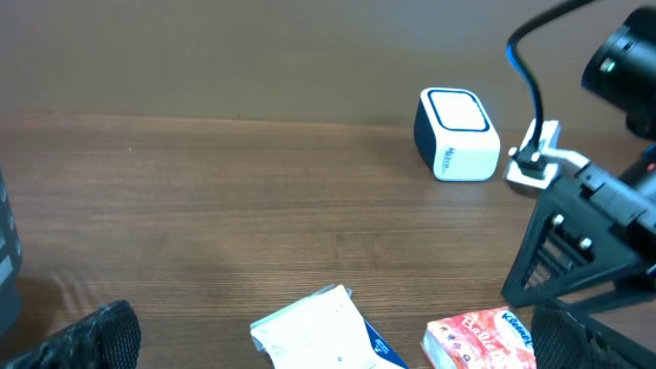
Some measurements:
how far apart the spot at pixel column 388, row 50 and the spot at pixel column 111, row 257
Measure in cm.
45.2
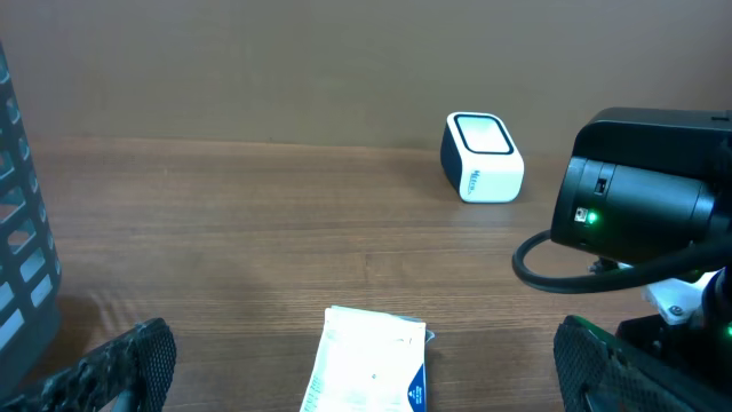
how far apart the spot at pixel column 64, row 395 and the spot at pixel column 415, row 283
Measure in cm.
32.0
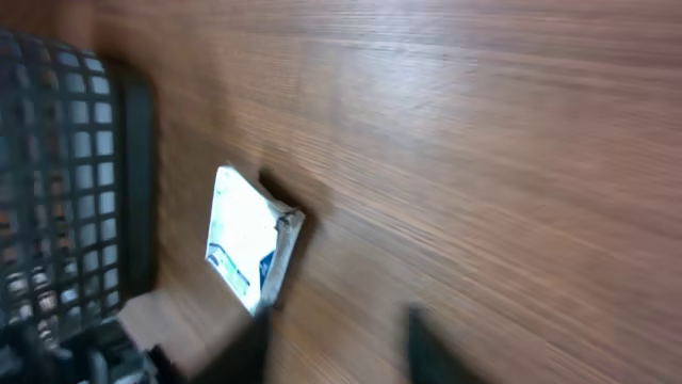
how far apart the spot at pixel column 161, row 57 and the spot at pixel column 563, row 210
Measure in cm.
40.1
